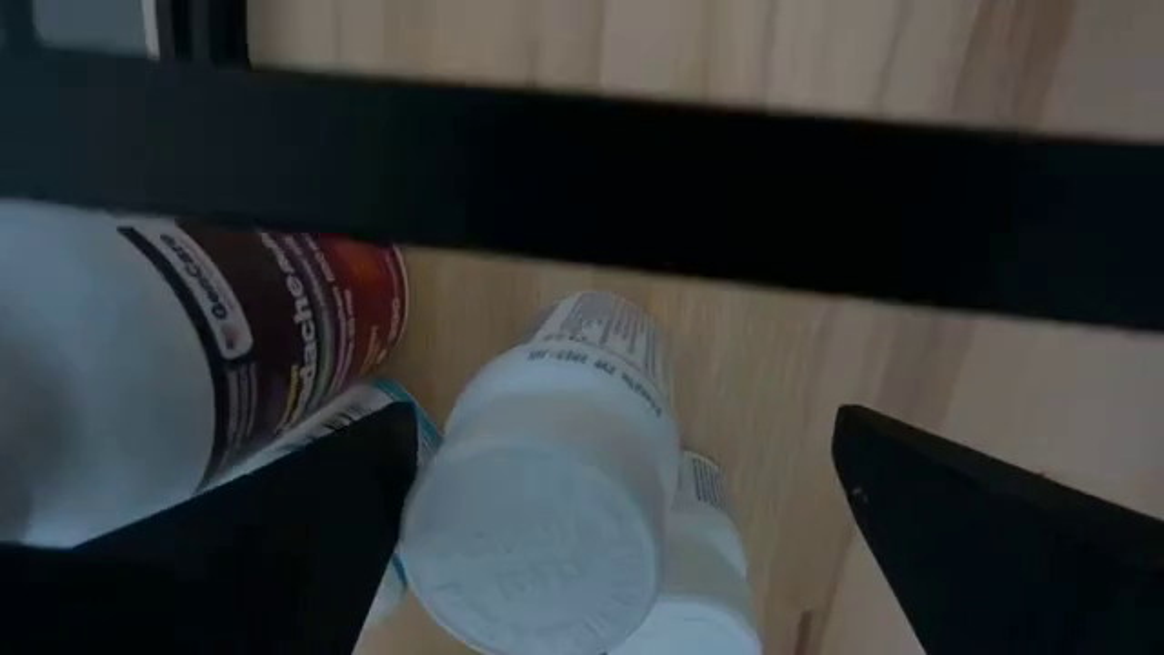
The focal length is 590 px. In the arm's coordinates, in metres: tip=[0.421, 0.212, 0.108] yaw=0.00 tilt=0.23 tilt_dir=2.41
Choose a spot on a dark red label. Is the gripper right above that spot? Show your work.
Dark red label: at (217, 346)
Going straight down, the gripper lands at: (639, 435)
Error right in the picture ~ -0.067 m
Error up in the picture ~ 0.020 m
Picture right, in the arm's axes = (cos(yaw), sin(yaw)) = (cos(0.00), sin(0.00)) = (1.000, 0.000)
Picture up, in the arm's axes = (-sin(yaw), cos(yaw)) = (0.000, 1.000)
Move = error right * picture right + error up * picture up = -0.067 * (1.000, 0.000) + 0.020 * (0.000, 1.000) = (-0.067, 0.020) m
Goal = tip + move = (0.421, 0.212) + (-0.067, 0.020) = (0.354, 0.232) m
Length of the move = sqrt((-0.067)**2 + 0.020**2) = 0.070 m
Lined up (within 0.02 m)? 0.070 >= 0.02, so no
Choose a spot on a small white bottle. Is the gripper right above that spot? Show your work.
Small white bottle: at (530, 534)
Going straight down, the gripper lands at: (639, 435)
Error right in the picture ~ -0.014 m
Error up in the picture ~ -0.007 m
Picture right, in the arm's axes = (cos(yaw), sin(yaw)) = (cos(0.00), sin(0.00)) = (1.000, 0.000)
Picture up, in the arm's axes = (-sin(yaw), cos(yaw)) = (0.000, 1.000)
Move = error right * picture right + error up * picture up = -0.014 * (1.000, 0.000) + (-0.007) * (0.000, 1.000) = (-0.014, -0.007) m
Goal = tip + move = (0.421, 0.212) + (-0.014, -0.007) = (0.407, 0.205) m
Length of the move = sqrt((-0.014)**2 + (-0.007)**2) = 0.016 m
Lined up (within 0.02 m)? 0.016 < 0.02, so yes
